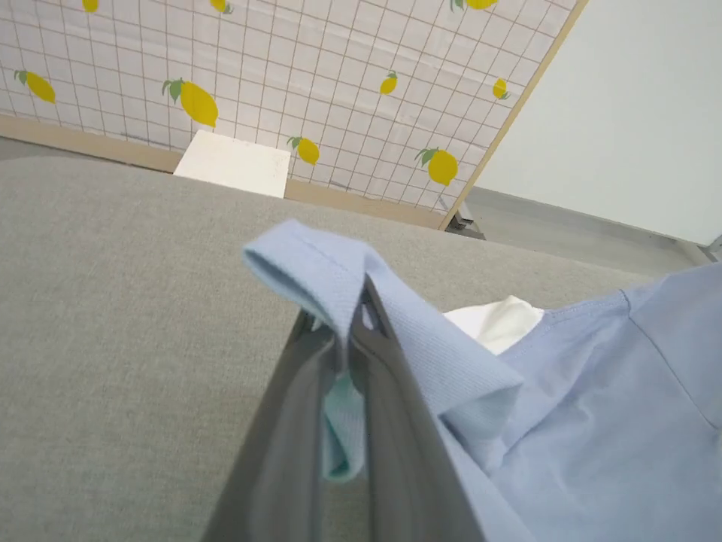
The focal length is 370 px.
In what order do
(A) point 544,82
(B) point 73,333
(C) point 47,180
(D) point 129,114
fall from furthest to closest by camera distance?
1. (A) point 544,82
2. (D) point 129,114
3. (C) point 47,180
4. (B) point 73,333

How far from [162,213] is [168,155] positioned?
641 mm

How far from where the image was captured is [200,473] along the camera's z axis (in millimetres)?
204

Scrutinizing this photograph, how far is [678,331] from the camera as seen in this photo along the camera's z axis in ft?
1.010

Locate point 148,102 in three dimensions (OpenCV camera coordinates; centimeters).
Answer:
(-47.0, -37.4, 75.4)

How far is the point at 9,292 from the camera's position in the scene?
233mm

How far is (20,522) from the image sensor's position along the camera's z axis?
0.164 metres

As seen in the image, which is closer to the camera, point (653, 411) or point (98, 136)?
point (653, 411)

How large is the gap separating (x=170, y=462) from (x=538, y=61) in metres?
0.903

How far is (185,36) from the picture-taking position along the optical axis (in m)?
0.666

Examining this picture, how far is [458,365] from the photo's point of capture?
0.378 ft

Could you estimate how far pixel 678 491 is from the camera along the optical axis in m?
0.275

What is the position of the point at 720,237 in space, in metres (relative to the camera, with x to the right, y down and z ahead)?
(1.333, -0.124, 1.422)

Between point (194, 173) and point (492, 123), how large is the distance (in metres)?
0.665

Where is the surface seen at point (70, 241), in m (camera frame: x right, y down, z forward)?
(-0.238, -0.024, 0.276)

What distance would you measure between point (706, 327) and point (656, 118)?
1054 mm

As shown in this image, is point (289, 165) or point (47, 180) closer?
point (47, 180)

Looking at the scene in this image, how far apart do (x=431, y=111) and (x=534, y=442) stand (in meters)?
0.729

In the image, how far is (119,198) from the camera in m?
0.325

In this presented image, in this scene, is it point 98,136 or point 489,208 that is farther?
point 489,208

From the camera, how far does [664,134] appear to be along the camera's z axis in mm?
1098

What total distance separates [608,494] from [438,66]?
2.464 ft

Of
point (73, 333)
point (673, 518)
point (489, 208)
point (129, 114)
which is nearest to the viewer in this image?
point (73, 333)
